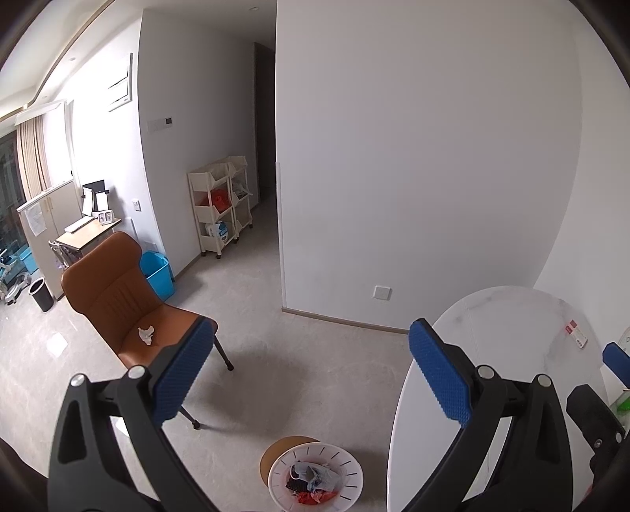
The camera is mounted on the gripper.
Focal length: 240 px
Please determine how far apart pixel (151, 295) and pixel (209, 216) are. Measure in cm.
116.6 centimeters.
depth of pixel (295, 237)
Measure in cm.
134.4 centimeters.
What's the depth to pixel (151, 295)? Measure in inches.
40.9 inches.
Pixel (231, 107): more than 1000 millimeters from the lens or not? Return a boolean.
True
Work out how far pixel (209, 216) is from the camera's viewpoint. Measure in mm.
2052 millimeters.
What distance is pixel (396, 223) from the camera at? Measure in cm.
114.2 centimeters.
